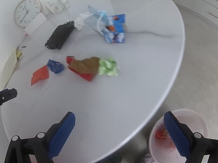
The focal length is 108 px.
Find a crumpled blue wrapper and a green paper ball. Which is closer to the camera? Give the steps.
Crumpled blue wrapper: pixel (55, 66), depth ≈ 26.9 cm
Green paper ball: pixel (109, 67), depth ≈ 21.6 cm
Compare the depths: 21.6 < 26.9
Answer: green paper ball
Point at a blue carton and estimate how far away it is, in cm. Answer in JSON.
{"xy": [116, 30], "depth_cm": 23.8}
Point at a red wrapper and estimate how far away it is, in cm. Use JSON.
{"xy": [83, 75], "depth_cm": 23.3}
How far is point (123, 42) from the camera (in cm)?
25.9
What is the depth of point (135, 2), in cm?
33.7
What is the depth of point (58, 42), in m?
0.311
